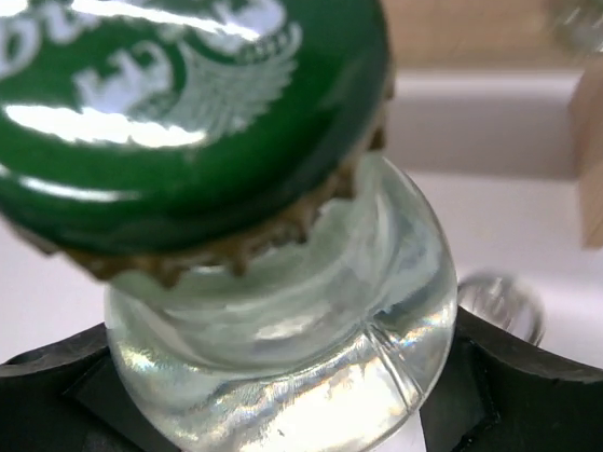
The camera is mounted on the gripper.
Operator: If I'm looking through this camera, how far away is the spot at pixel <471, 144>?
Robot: about 49.9 cm
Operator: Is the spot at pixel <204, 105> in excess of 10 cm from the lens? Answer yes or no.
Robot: no
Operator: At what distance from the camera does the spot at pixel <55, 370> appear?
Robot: about 6.7 cm
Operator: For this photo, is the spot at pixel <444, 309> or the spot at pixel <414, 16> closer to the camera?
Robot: the spot at pixel <444, 309>
